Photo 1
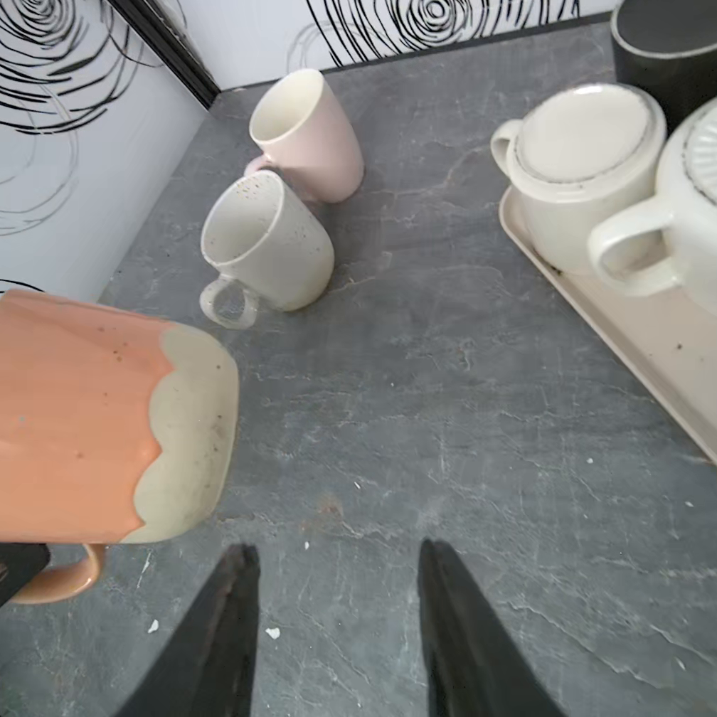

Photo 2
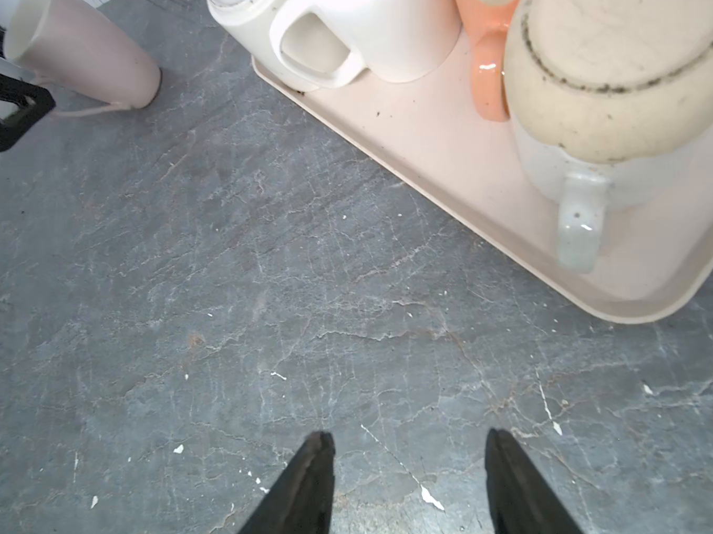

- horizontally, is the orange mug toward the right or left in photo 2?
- right
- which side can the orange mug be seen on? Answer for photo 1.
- left
